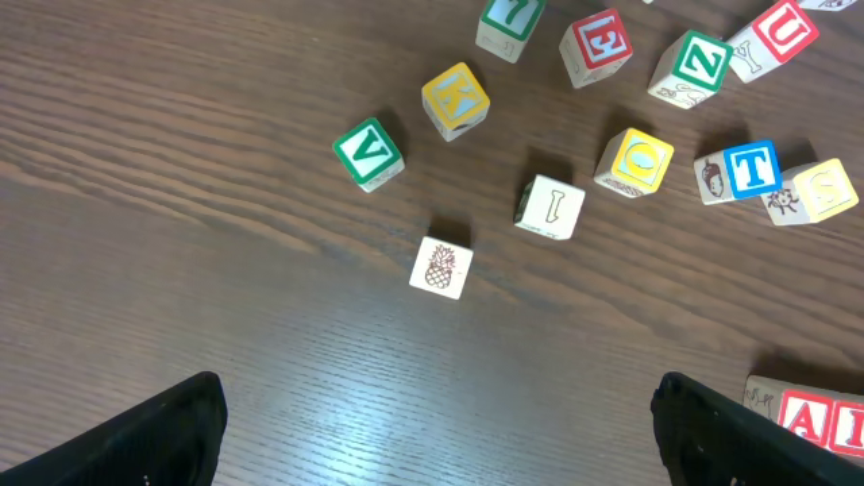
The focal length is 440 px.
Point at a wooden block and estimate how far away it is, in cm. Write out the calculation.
Position in the image: (367, 153)
Edge pixels: (352, 131), (386, 180)
Apparent size = √((386 − 352)² + (180 − 131)²) = 60 px
True size ≈ 3.4 cm
Distance from the camera = focal length × true size ÷ apparent size = 440 × 3.4 ÷ 60 = 24.9 cm
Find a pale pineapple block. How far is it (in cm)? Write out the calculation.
Position in the image: (442, 263)
Edge pixels: (415, 260), (466, 275)
Apparent size = √((466 − 415)² + (275 − 260)²) = 53 px
True size ≈ 3.0 cm
Distance from the camera = focal length × true size ÷ apparent size = 440 × 3.0 ÷ 53 = 24.9 cm
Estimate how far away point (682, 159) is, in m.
0.283
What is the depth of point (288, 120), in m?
0.285
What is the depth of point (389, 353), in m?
0.282
